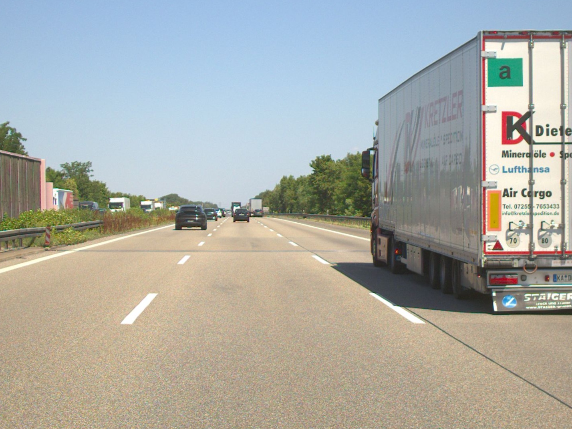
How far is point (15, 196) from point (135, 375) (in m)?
38.0

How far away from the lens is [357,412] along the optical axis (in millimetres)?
10301

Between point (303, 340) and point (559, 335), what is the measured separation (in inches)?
123

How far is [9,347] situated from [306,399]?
4890mm

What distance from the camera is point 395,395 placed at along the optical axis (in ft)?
36.6

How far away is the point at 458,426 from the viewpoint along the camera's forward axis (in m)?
9.62

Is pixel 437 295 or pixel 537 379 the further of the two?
pixel 437 295

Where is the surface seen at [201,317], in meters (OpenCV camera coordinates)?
(-1.16, 1.40, 18.88)

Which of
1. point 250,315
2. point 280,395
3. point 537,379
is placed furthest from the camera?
point 250,315

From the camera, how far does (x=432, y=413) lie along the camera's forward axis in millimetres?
10214

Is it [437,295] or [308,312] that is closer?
[308,312]

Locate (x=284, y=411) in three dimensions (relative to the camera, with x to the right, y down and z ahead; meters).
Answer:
(-0.01, 1.51, 10.61)

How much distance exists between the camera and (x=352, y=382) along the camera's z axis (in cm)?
1193

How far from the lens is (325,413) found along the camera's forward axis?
33.5 ft

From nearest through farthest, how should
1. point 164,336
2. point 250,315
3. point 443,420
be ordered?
point 443,420 → point 164,336 → point 250,315

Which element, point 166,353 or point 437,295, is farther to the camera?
point 437,295

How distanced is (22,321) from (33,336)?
6.46ft

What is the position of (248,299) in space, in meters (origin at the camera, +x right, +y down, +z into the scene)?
(-0.59, 1.35, 21.91)

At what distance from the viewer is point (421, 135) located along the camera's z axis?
2686cm

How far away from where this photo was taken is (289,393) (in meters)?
11.3

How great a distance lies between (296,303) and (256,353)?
6715 millimetres

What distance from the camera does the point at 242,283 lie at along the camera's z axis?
26.5 meters

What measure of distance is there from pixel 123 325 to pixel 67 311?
8.23ft
